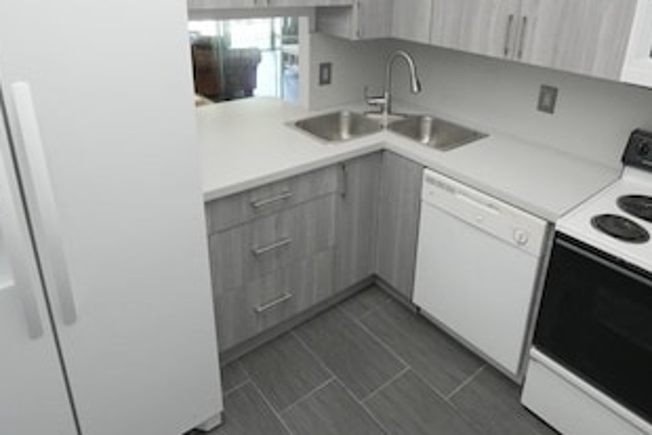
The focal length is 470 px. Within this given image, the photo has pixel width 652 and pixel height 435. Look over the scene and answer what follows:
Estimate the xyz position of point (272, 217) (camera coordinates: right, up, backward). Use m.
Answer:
(-0.21, 0.03, -2.08)

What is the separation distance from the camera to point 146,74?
130 cm

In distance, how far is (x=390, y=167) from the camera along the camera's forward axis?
91.2 inches

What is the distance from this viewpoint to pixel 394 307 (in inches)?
104

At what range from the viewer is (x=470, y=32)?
2.05m

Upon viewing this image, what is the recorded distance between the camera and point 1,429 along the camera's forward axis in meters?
1.51

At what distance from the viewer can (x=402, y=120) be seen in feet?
8.76

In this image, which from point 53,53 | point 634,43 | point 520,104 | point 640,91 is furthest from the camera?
point 520,104

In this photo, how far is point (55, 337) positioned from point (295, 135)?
130 centimetres

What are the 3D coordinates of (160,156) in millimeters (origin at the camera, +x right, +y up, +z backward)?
(-482, 203, -1433)

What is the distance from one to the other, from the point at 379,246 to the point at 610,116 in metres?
1.31

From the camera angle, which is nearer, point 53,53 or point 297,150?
point 53,53

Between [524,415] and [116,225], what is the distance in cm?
176

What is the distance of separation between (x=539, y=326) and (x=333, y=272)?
1.01m

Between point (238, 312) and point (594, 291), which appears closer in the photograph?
point (594, 291)

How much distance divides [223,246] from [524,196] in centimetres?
121

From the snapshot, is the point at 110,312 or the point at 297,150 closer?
the point at 110,312

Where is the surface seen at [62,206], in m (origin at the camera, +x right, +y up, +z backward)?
(-0.69, 0.05, -1.33)

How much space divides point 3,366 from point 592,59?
2.15 metres

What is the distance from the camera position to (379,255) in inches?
103

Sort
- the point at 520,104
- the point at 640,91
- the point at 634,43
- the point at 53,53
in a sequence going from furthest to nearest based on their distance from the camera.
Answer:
the point at 520,104 > the point at 640,91 > the point at 634,43 > the point at 53,53

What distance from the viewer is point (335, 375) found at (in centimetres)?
227

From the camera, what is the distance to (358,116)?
8.74ft
